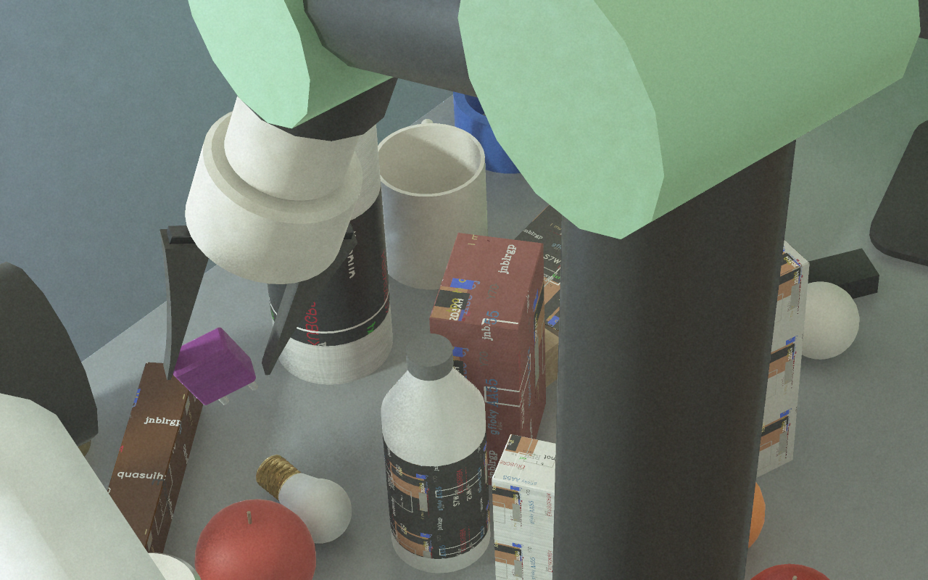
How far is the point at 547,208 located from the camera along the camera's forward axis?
73.36 inches

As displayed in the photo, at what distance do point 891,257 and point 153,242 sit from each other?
74.2cm

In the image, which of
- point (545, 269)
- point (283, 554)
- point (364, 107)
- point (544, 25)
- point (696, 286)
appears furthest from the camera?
point (545, 269)

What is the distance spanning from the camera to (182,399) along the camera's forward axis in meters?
1.72

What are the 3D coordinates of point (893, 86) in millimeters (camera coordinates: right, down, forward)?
(356, -169, 2010)

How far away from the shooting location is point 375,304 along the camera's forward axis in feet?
5.75

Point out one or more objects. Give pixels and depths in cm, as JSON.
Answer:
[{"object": "mug", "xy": [431, 216], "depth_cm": 180.1}, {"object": "ball", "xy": [829, 321], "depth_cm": 174.5}]

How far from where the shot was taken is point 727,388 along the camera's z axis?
90.3cm

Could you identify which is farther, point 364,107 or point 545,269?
point 545,269

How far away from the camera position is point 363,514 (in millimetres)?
1690

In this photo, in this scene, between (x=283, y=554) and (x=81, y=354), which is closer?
(x=283, y=554)

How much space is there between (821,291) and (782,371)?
0.13m

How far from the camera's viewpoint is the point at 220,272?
1.88 m

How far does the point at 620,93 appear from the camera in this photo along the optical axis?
767mm

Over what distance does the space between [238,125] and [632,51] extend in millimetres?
481

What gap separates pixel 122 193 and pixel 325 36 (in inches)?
45.38

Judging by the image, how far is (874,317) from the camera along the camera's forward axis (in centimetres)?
181.4

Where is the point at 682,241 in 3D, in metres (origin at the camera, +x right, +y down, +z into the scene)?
(0.076, -0.017, 0.841)
